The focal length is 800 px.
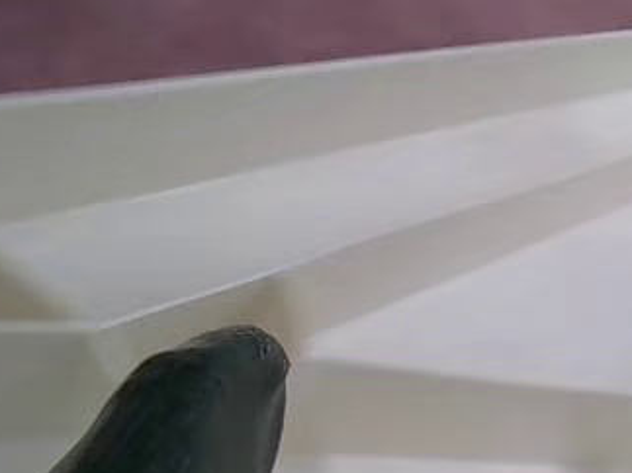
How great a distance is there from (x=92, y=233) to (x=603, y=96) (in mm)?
209

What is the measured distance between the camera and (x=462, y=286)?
0.664 feet

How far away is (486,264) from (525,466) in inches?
2.44

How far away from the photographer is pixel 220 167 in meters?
0.21

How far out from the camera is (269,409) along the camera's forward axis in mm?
96

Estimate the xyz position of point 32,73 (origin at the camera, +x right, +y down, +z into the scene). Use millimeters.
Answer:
(-78, -45, 241)

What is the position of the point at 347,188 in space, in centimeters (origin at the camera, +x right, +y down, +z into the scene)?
(0.9, -1.3, 22.0)

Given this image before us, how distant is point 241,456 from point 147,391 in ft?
0.04

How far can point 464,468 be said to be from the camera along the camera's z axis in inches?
6.40

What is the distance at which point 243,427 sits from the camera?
8.4 centimetres

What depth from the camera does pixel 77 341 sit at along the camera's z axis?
0.421 feet

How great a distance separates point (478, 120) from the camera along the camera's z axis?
26.5 cm

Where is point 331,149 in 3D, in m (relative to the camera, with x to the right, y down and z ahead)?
(0.005, -0.024, 0.228)

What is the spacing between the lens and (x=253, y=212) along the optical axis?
0.670 ft

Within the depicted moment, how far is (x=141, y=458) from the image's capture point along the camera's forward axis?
0.225 ft
